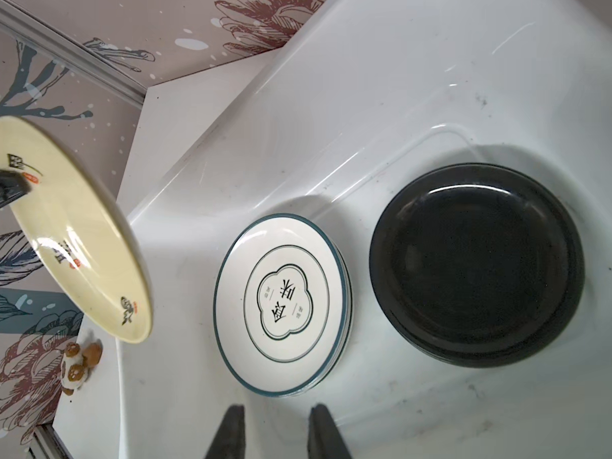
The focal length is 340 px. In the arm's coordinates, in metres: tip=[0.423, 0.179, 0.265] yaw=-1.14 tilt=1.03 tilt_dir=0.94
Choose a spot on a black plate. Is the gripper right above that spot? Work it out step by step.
Black plate: pixel (474, 255)
Going straight down, the gripper lands at: (465, 386)
Error right in the image ≈ 0.028 m
Error up in the image ≈ 0.092 m
Image right, in the arm's axes = (cos(yaw), sin(yaw)) = (cos(-1.14), sin(-1.14)) = (0.418, -0.909)
Image up, in the arm's axes = (-sin(yaw), cos(yaw)) = (0.909, 0.418)
Move = error right × image right + error up × image up = 0.028 × (0.418, -0.909) + 0.092 × (0.909, 0.418) = (0.095, 0.013) m
New position = tip + move = (0.423, 0.179) + (0.095, 0.013) = (0.518, 0.192) m
Length of the move = √(0.095² + 0.013²) = 0.096 m
Lined up (within 0.02 m)? 0.096 ≥ 0.02, so no
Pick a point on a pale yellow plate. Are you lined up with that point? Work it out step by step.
Pale yellow plate: pixel (73, 224)
Going straight down, the gripper lands at: (465, 386)
Error right in the image ≈ -0.189 m
Error up in the image ≈ 0.104 m
Image right, in the arm's axes = (cos(yaw), sin(yaw)) = (cos(-1.14), sin(-1.14)) = (0.418, -0.909)
Image up, in the arm's axes = (-sin(yaw), cos(yaw)) = (0.909, 0.418)
Move = error right × image right + error up × image up = -0.189 × (0.418, -0.909) + 0.104 × (0.909, 0.418) = (0.016, 0.215) m
New position = tip + move = (0.423, 0.179) + (0.016, 0.215) = (0.439, 0.394) m
Length of the move = √(0.016² + 0.215²) = 0.216 m
Lined up (within 0.02 m)? 0.216 ≥ 0.02, so no
